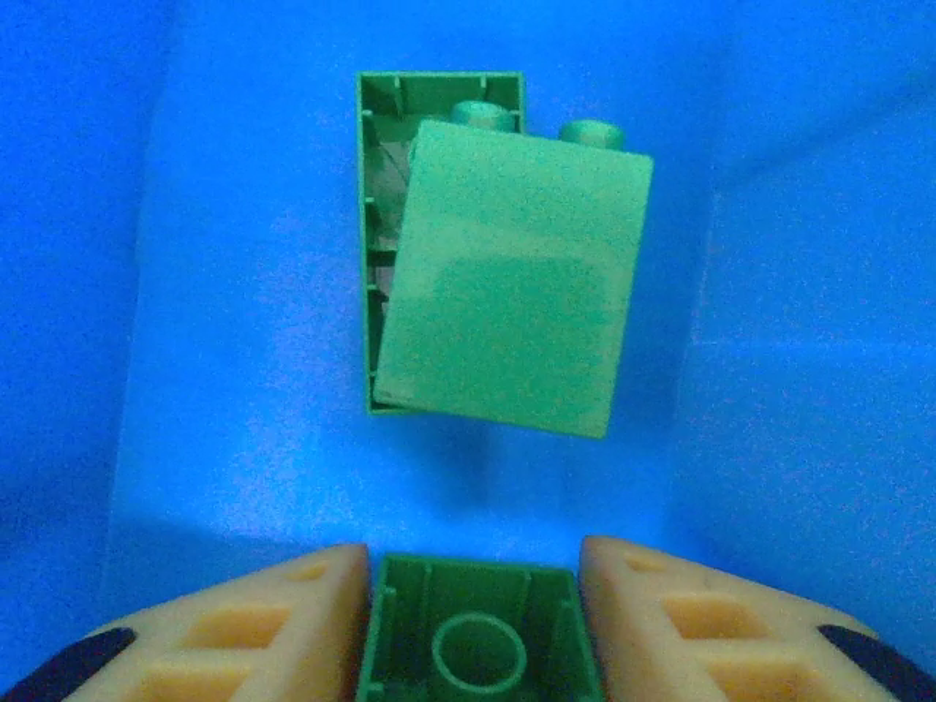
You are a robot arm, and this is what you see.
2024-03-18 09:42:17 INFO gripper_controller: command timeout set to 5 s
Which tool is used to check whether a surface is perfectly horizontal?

A spirit level

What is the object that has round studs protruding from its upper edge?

It is a green plastic toy building brick.

the move, not forward, that aims the claw at the small green plastic brick at column 476, row 651? (in cm) Roughly is fine.

left by 0, then down by 1

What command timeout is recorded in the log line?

The recorded command timeout is 5 s.

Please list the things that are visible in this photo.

The photo shows green plastic bricks, a blue surface and a pair of pale yellow-orange gripper fingers.

What is the distance between the camera and the small green plastic brick at column 476, row 651? (in cm) Roughly is fine. Leave out the unit.

9

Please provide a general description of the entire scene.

Two green toy bricks lie on a blue surface, with one resting partly over the other. In the foreground, another green brick is positioned between the two pale fingers of a gripper.

